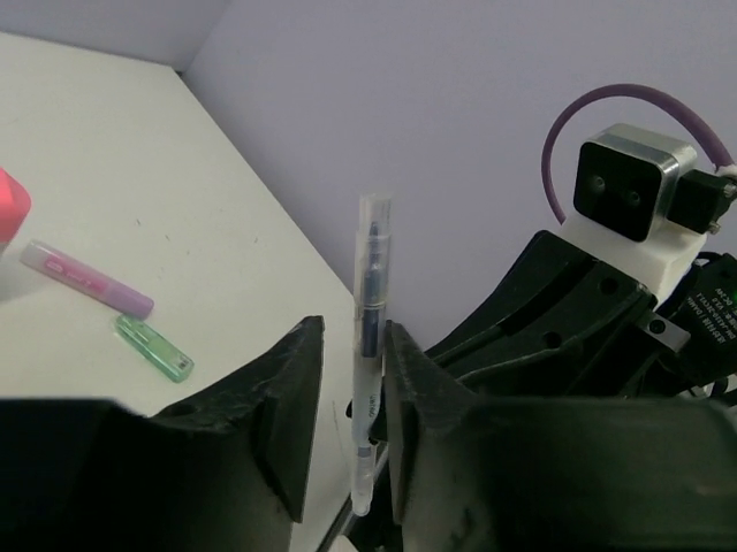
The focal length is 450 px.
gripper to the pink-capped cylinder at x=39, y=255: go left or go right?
left
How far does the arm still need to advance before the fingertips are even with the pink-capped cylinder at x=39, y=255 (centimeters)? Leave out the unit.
18.4
